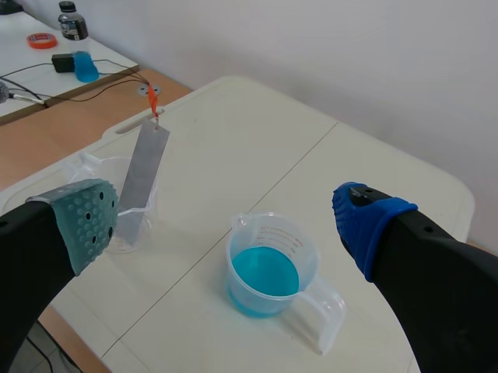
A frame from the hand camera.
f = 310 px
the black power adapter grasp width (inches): 2.4
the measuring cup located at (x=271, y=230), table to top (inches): 3.3
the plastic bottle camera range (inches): 32.6
